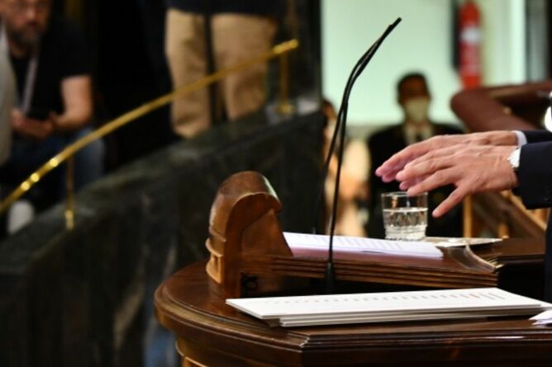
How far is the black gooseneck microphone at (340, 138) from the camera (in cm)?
400.8
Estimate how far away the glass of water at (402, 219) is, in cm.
479.3
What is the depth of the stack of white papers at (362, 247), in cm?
424.6
